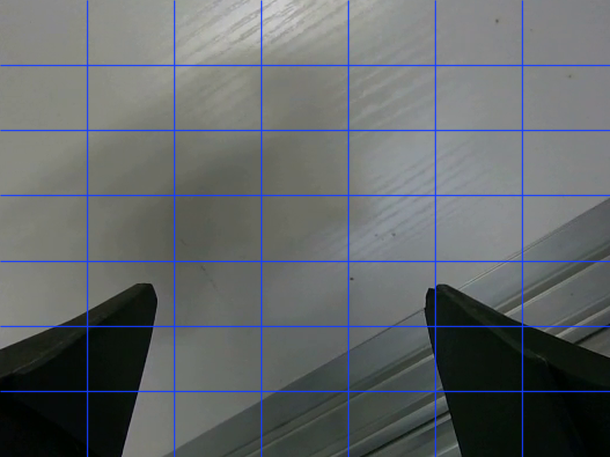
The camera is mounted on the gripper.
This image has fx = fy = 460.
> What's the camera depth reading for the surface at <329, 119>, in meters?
0.19 m
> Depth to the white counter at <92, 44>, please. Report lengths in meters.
0.17 m
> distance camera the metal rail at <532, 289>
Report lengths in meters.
0.23 m
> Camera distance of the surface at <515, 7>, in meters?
0.18 m
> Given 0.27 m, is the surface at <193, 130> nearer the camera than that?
Yep
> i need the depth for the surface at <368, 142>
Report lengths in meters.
0.19 m
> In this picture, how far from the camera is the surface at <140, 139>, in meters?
0.19 m
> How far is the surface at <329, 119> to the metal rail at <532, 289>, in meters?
0.14 m
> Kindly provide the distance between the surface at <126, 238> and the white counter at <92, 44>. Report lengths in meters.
0.08 m
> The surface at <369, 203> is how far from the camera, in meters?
0.20 m
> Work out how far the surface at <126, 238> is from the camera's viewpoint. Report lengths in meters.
0.20 m
